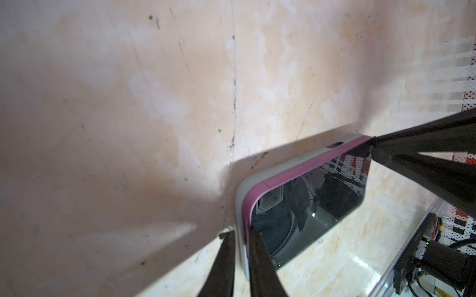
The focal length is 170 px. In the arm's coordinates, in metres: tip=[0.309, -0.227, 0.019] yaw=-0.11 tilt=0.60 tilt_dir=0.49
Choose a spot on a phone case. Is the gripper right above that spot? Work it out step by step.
Phone case: pixel (239, 205)
Going straight down, the gripper lands at: (235, 238)
Error right in the picture ≈ 0.003 m
Error up in the picture ≈ 0.018 m
Picture right, in the arm's axes = (cos(yaw), sin(yaw)) = (cos(-0.11), sin(-0.11)) = (0.994, -0.110)
Picture up, in the arm's axes = (-sin(yaw), cos(yaw)) = (0.110, 0.994)
Move = error right * picture right + error up * picture up = 0.003 * (0.994, -0.110) + 0.018 * (0.110, 0.994) = (0.005, 0.018) m
New position = tip + move = (0.309, -0.227) + (0.005, 0.018) = (0.314, -0.209) m
Distance to move = sqrt(0.005^2 + 0.018^2) = 0.019 m
Lined up (within 0.02 m)? 0.019 < 0.02, so yes
